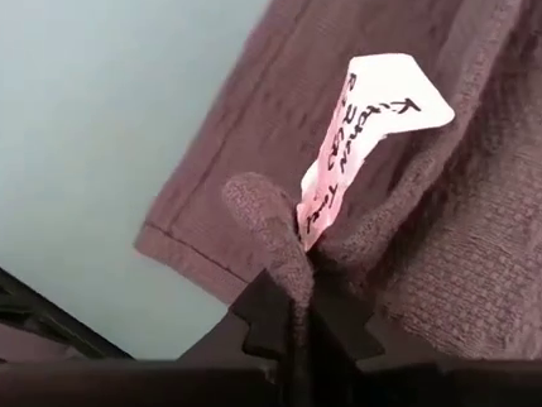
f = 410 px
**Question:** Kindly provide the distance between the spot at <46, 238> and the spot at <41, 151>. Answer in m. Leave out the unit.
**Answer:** 0.041

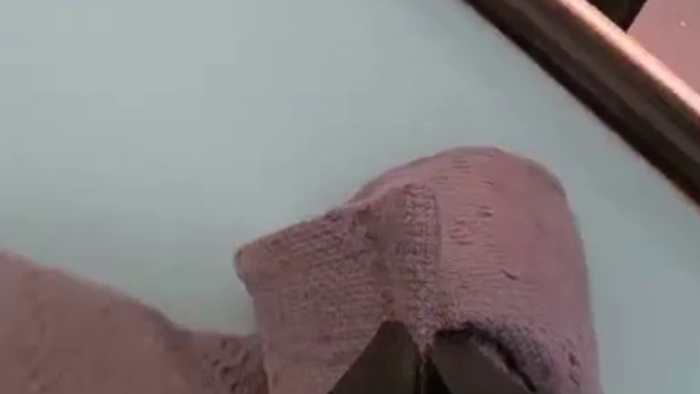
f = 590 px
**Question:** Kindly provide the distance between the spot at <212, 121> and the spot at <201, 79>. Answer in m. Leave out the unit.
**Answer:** 0.029

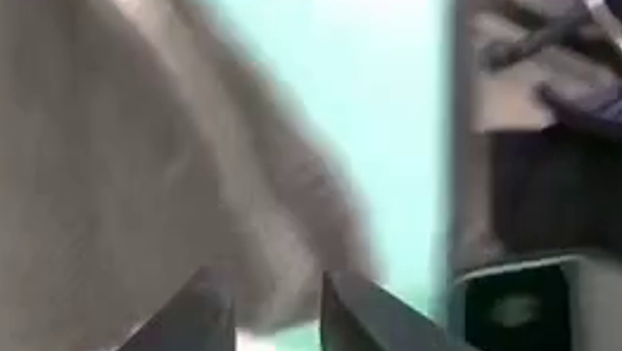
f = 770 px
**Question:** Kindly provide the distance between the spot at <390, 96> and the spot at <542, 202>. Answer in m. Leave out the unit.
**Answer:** 0.502

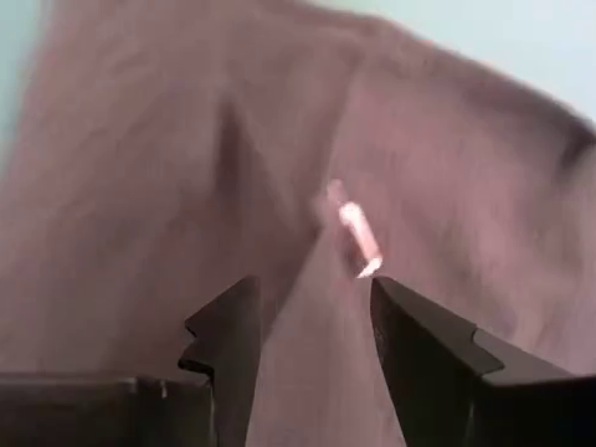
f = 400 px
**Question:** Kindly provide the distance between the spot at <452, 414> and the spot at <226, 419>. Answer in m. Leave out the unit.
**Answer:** 0.037

